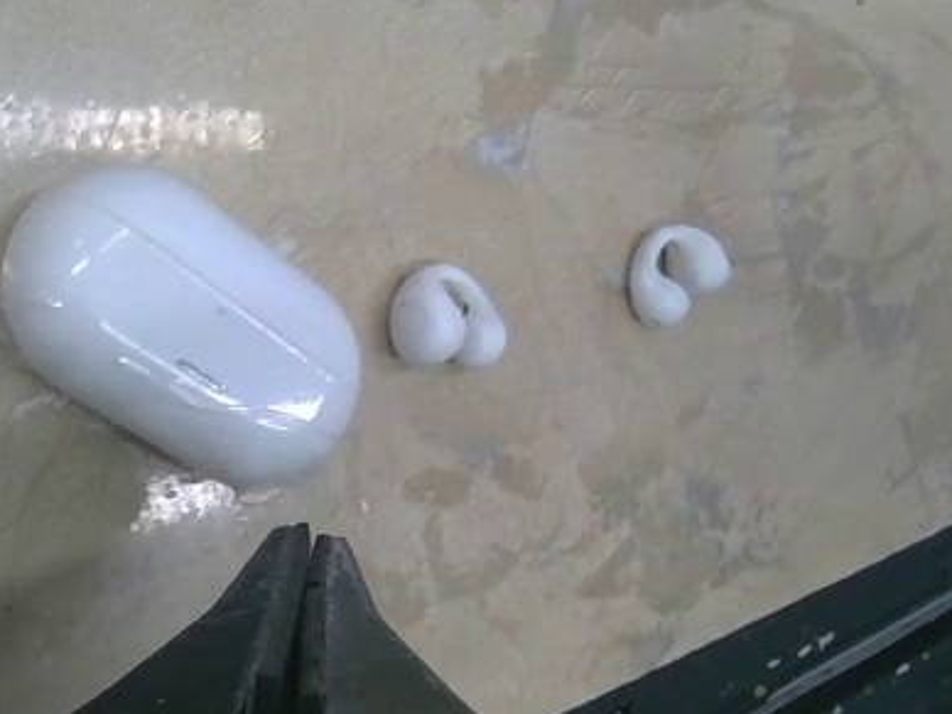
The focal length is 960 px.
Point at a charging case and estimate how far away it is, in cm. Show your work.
Location: (145, 305)
Endpoints: (26, 214), (332, 443)
Size in pixels = sqrt((332 - 26)^2 + (443 - 214)^2) = 382 px
Real size ≈ 6.3 cm
Depth = focal length * real size / size in pixels = 960 * 6.3 / 382 = 15.8 cm
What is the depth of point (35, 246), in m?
0.140
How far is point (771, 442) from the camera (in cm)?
28.5
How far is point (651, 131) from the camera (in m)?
0.245
